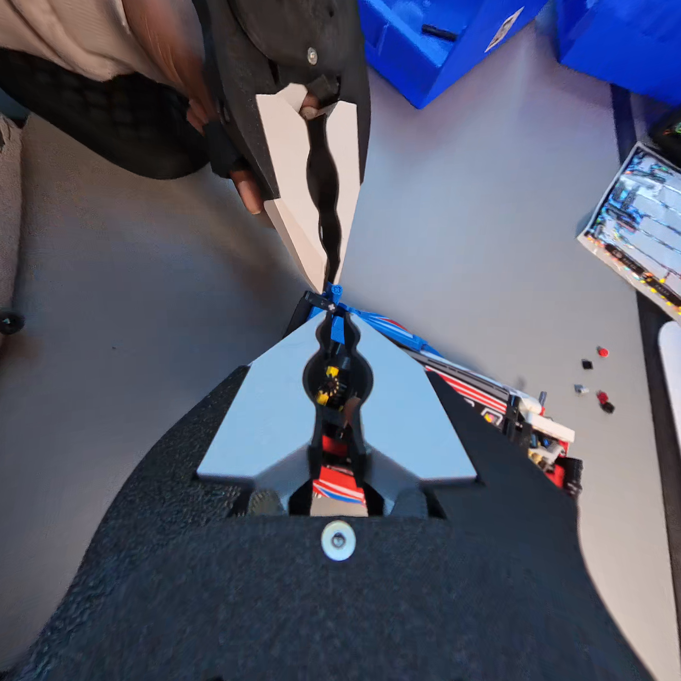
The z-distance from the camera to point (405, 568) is 5 cm.
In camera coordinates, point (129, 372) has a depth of 20 cm.
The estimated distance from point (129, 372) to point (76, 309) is 6 cm.
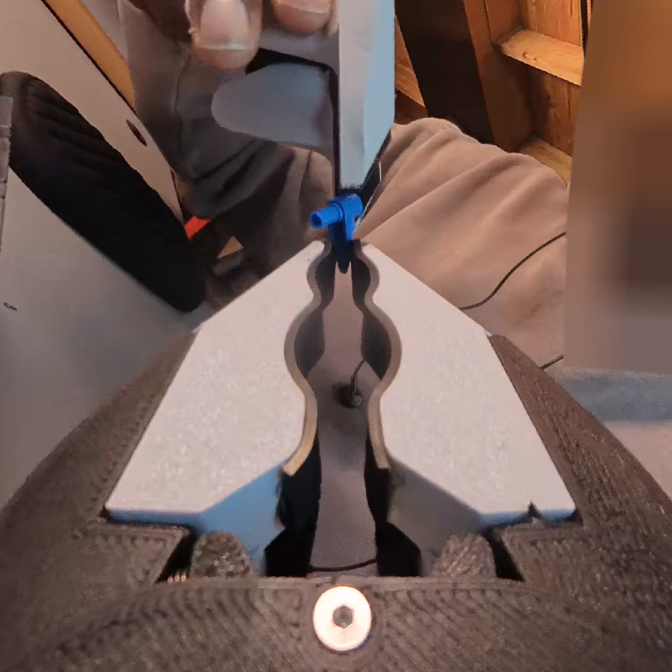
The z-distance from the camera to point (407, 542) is 22 cm.
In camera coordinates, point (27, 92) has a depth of 27 cm.
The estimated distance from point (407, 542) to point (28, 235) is 22 cm.
